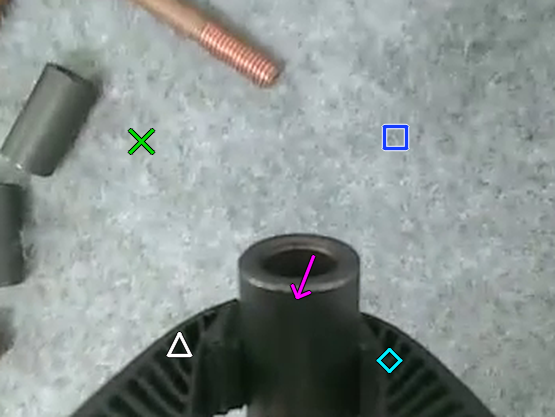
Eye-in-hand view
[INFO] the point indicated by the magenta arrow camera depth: 11.2 centimeters
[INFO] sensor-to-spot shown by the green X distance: 24.7 centimeters
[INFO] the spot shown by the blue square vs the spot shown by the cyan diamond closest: the spot shown by the cyan diamond
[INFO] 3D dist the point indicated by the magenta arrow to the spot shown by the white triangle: 2.2 centimeters
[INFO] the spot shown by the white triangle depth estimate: 12.0 centimeters
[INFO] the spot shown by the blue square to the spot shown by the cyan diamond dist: 12.2 centimeters
